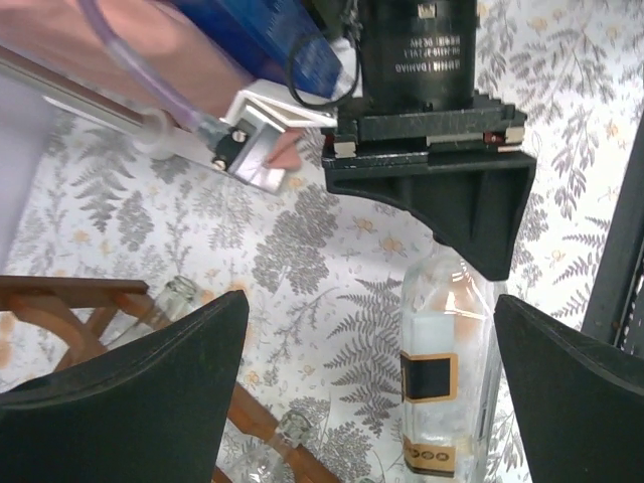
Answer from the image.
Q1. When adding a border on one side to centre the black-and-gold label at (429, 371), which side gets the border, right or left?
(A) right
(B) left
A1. (A)

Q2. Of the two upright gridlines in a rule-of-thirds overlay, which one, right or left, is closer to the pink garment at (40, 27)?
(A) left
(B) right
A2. (A)

